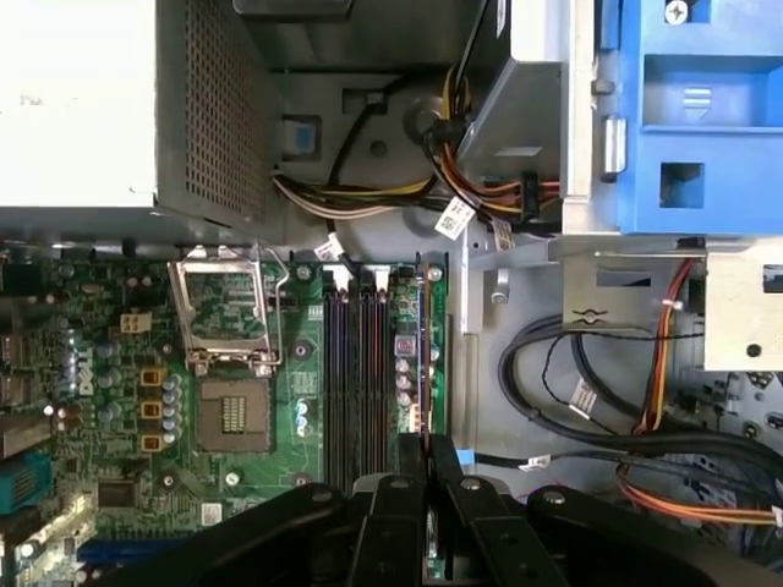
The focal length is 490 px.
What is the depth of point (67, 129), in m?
0.123
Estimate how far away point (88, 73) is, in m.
0.123
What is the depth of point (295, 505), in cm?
10.2
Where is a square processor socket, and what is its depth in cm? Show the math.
Position in the image: (235, 409)
Endpoints: (198, 415), (270, 415)
Apparent span = 270 - 198 = 72 px
Physical span ~ 4.0 cm
Depth = focal length * physical span / apparent span = 490 * 4.0 / 72 = 27.2 cm
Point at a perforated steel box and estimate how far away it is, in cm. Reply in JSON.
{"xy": [140, 104], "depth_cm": 12.3}
